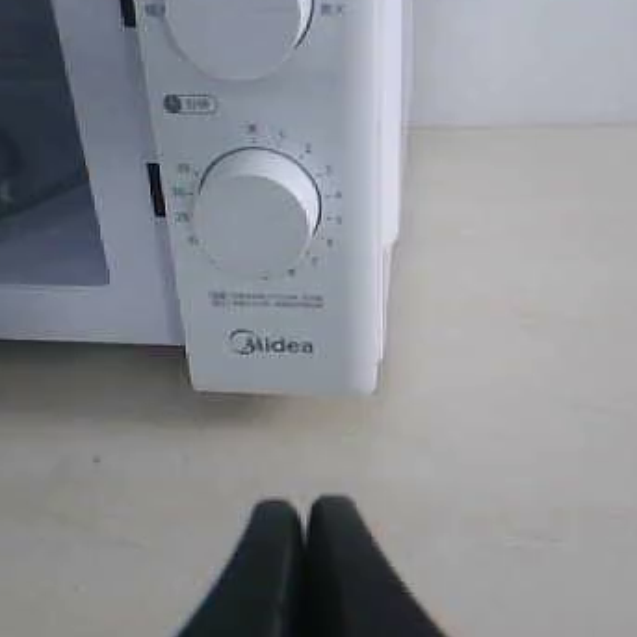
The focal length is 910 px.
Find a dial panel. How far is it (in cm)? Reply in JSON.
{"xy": [255, 210], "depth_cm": 33.2}
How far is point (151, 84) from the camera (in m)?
0.32
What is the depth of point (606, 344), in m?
0.46
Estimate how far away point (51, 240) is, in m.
0.46
